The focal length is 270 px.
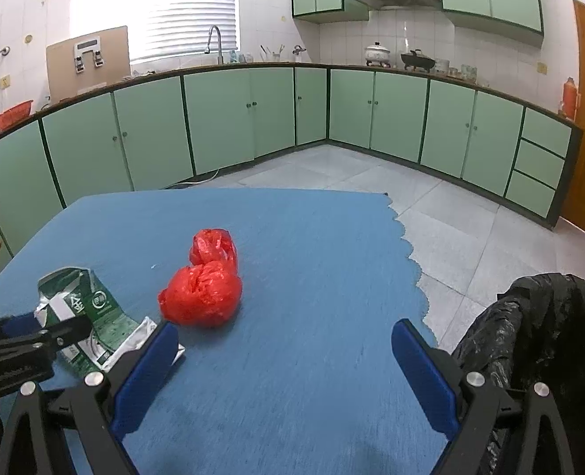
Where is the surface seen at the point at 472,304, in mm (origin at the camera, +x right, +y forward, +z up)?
(668, 819, -239)

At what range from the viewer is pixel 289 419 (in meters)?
0.135

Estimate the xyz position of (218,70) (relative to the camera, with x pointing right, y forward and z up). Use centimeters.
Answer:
(-45.5, 143.2, 105.5)

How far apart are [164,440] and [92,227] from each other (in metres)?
0.328

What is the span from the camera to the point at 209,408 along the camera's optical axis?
140 mm

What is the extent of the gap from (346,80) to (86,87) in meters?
1.952

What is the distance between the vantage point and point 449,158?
66.00 inches

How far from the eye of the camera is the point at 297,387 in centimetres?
15.3

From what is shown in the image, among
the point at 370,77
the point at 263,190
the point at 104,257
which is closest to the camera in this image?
the point at 104,257

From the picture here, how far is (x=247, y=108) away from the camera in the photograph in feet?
5.583

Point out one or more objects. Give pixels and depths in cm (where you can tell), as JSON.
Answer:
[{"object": "red bag", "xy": [203, 292], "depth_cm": 17.5}, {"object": "black bag", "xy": [550, 349]}, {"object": "carton", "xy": [94, 314], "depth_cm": 17.3}]

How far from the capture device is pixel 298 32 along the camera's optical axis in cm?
221.2

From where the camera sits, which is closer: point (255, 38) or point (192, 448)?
point (192, 448)

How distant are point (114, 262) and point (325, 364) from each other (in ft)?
0.808

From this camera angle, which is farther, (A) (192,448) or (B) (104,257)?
(B) (104,257)

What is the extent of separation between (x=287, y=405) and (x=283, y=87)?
2097mm

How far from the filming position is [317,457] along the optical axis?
0.373 feet

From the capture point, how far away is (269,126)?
1912 millimetres
